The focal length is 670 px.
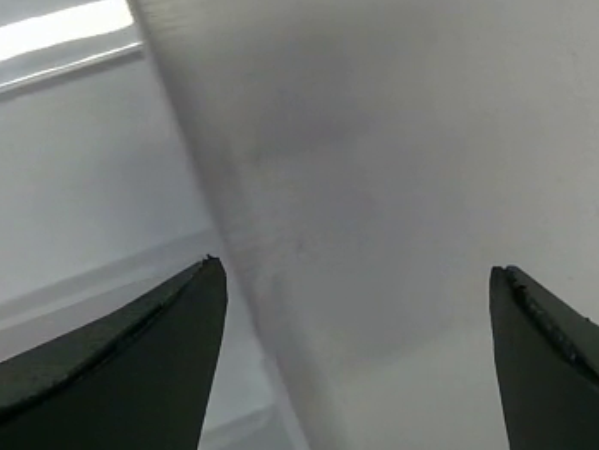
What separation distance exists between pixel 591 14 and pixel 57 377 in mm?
263

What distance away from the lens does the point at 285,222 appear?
0.882ft

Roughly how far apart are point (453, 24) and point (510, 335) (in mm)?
170

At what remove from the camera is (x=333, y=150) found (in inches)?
10.45

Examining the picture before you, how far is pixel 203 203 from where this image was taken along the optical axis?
0.258 meters

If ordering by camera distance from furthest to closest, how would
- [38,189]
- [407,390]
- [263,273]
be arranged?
1. [407,390]
2. [263,273]
3. [38,189]

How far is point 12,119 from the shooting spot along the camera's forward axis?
0.239 meters

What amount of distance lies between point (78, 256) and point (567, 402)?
203mm

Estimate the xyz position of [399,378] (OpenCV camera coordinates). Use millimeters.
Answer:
(44, 67, 295)

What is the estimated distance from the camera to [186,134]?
0.254m

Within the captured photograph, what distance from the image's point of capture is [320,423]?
11.52 inches

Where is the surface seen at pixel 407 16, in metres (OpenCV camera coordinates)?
(0.043, -0.082, 0.258)

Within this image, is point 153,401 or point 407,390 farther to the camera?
point 407,390

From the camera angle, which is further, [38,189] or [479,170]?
[479,170]

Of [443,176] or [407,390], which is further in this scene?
[407,390]

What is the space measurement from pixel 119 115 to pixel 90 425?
172 mm

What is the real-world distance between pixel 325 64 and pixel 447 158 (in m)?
0.064

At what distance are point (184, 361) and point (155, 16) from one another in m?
0.156

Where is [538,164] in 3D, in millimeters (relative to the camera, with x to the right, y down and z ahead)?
(104, -27, 283)

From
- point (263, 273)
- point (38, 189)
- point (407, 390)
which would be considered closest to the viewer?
point (38, 189)

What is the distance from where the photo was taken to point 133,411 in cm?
10.3

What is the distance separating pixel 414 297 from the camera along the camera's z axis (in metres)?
0.287

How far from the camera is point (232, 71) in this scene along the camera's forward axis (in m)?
0.252
